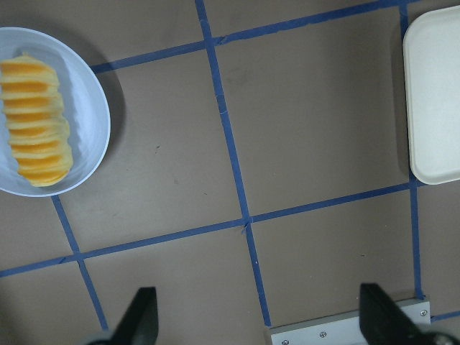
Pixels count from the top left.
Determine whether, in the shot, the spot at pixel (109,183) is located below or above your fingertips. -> above
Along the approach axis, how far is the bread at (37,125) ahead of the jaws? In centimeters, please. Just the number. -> 22.8
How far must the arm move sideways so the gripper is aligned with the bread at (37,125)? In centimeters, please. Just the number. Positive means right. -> -23.2
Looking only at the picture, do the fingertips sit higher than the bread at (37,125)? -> no
